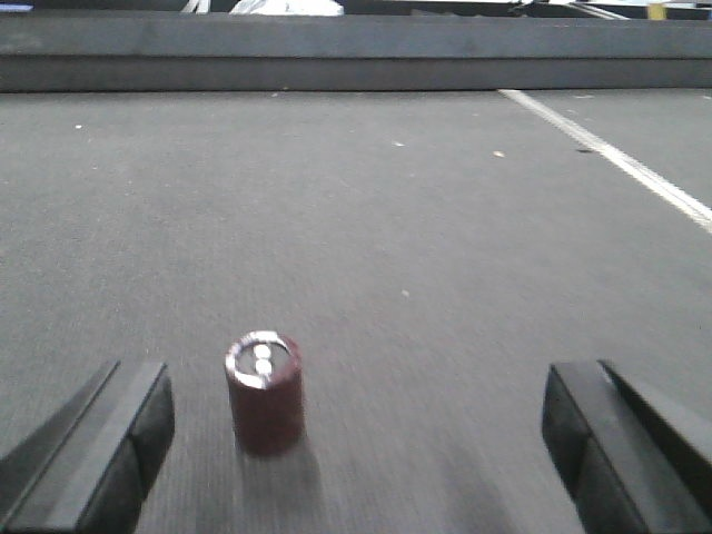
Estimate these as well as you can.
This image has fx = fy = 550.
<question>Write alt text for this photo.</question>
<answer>A small dark red cylinder with a shiny top stands on a dark grey surface between two black gripper fingers.</answer>
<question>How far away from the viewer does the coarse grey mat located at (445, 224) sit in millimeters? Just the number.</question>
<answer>417</answer>
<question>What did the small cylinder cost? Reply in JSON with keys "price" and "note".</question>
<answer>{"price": null, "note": "The photo doesn't show what it cost."}</answer>
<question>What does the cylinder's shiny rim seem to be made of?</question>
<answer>The shiny rim looks like metal.</answer>
